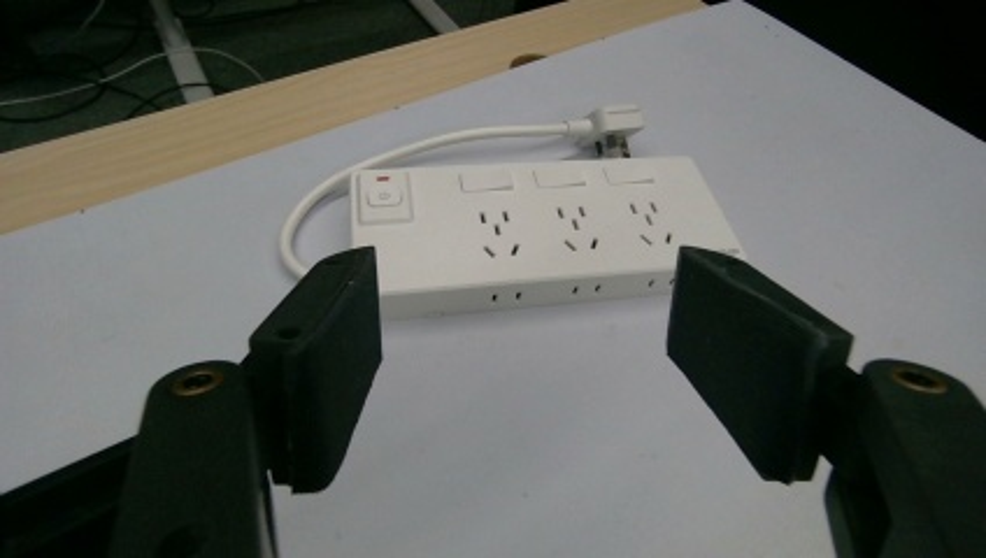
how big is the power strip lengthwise Around 20.7cm.
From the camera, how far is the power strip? Around 27.0cm.
